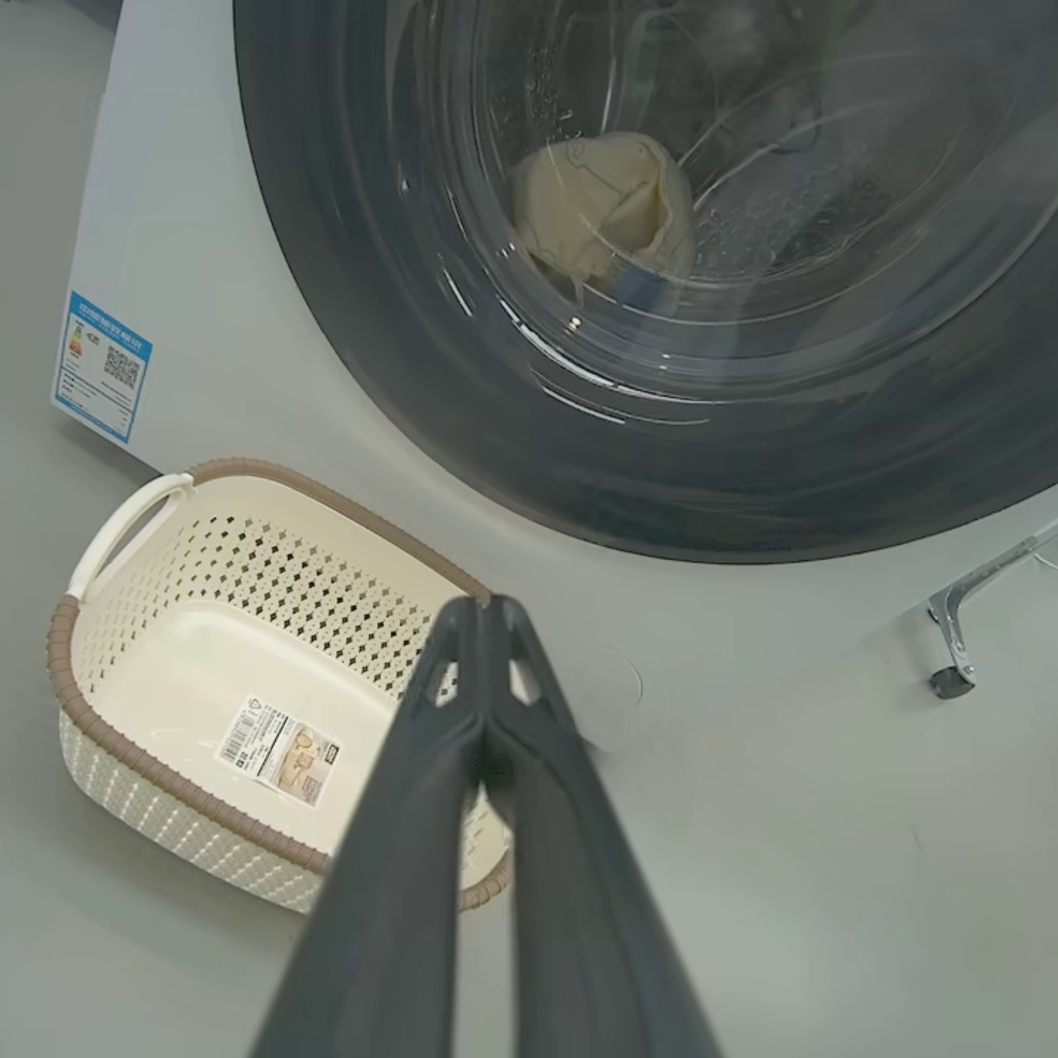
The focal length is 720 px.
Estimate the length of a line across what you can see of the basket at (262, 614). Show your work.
Physical size: about 23.6 cm
Endpoints: (140, 832), (331, 493)
Apparent size = sqrt((331 - 140)^2 + (832 - 493)^2) = 389 px
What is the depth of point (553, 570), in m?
0.529
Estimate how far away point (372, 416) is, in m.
0.487
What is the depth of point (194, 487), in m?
0.450
